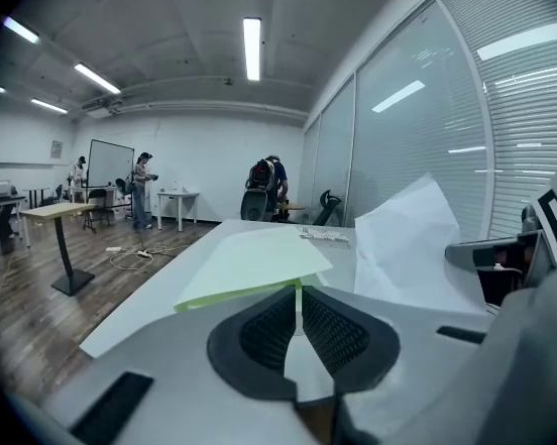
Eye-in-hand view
What's the straight distance from pixel column 387, row 290 over to pixel column 382, row 142 (cm)? Number only.
106.8
Give the depth of pixel column 382, row 142 relative to the camera. In cm, please. Number only.
83.4
depth of pixel column 387, row 290
In cm, please. Number only.
21.1
Depth to pixel column 294, row 211, please. In cm, please. Number only.
349.1
Which has the larger depth value, pixel column 362, row 99 or pixel column 305, row 219?
pixel column 305, row 219
Need depth of pixel column 256, row 93 from the camera. In cm, please. Number only.
291.3
